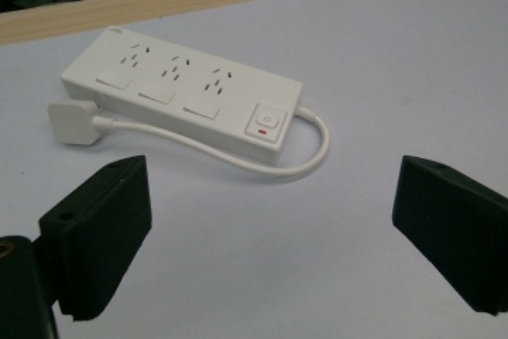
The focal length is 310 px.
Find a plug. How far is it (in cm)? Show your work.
Location: (72, 122)
Endpoints: (74, 100), (74, 143)
Span in pixels = 143 - 100 = 43 px
Actual span ~ 3.7 cm
Distance = focal length * actual span / span in pixels = 310 * 3.7 / 43 = 26.7 cm
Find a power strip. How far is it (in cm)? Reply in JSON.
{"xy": [184, 88], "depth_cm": 28.2}
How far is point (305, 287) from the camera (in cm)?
22.3
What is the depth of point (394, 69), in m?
0.350
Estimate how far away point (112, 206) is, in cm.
7.8
